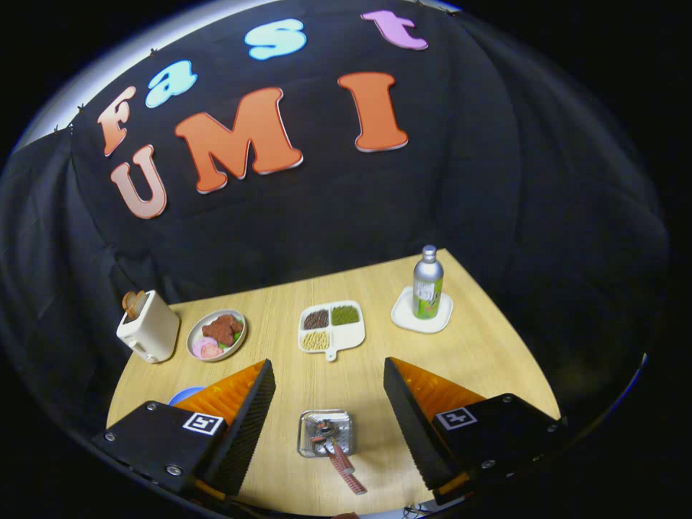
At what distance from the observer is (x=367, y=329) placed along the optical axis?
0.519 metres

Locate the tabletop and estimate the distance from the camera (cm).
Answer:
[479, 347], 40.1 cm

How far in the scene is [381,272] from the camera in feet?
2.348

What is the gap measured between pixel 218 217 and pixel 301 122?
0.435 meters

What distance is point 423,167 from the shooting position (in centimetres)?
62.9

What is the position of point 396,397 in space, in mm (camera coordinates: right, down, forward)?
(30, 85, 106)

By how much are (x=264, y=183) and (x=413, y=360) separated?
0.653 m

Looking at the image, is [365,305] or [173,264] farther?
[173,264]

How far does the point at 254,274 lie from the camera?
833mm

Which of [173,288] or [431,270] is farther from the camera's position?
[173,288]

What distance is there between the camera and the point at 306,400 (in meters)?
0.372

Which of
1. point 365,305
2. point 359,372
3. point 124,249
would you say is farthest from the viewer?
point 124,249

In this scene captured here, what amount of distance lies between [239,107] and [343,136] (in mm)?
318

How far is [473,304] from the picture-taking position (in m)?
0.505

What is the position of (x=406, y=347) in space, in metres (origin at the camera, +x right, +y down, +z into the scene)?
(0.131, 0.208, 0.452)

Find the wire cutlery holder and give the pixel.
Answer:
(325, 433)

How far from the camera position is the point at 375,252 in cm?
80.4

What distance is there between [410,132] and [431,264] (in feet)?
1.466

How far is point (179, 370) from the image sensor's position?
458 millimetres
